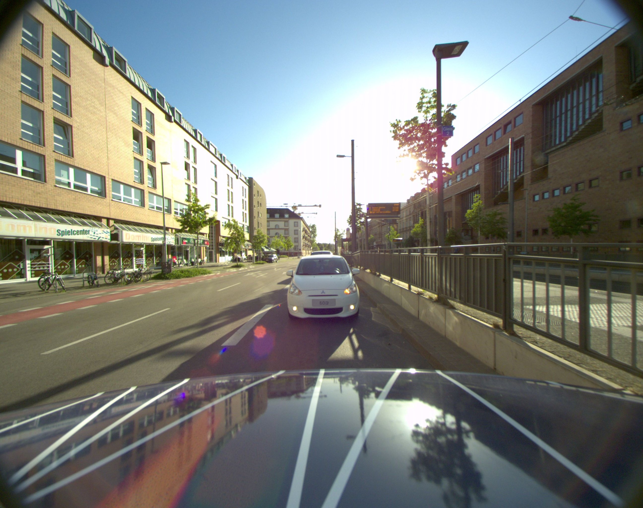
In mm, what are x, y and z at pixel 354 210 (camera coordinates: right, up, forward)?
(2387, 3417, 16853)

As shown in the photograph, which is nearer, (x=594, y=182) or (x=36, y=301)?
(x=36, y=301)

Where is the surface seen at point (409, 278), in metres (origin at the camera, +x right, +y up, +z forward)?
(2.04, -0.50, 5.28)

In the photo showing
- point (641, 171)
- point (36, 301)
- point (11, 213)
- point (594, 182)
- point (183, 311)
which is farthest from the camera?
point (594, 182)

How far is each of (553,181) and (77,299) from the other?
139 feet

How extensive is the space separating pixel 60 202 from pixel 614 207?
44.8 metres

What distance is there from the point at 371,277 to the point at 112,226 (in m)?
22.1

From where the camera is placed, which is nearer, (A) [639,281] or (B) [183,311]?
(B) [183,311]

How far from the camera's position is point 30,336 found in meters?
5.18

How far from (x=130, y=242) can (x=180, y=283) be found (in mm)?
9881

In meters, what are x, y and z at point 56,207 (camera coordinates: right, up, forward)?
(-17.40, 3.17, 14.77)

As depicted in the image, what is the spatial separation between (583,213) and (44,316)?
3579 centimetres

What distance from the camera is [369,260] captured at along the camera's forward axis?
9.93 meters

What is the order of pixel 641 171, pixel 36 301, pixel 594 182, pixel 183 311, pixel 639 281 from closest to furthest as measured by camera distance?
pixel 183 311 → pixel 639 281 → pixel 36 301 → pixel 641 171 → pixel 594 182

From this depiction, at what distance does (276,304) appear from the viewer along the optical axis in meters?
7.53

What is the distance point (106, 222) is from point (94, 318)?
1682 centimetres

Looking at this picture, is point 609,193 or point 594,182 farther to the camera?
point 594,182

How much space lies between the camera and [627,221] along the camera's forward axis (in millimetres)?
21164

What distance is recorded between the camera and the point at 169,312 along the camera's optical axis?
6.92 meters

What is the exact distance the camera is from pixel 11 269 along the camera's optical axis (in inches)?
522

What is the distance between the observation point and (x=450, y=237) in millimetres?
41571

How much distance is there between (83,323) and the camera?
20.0ft

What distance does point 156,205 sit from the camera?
935 inches
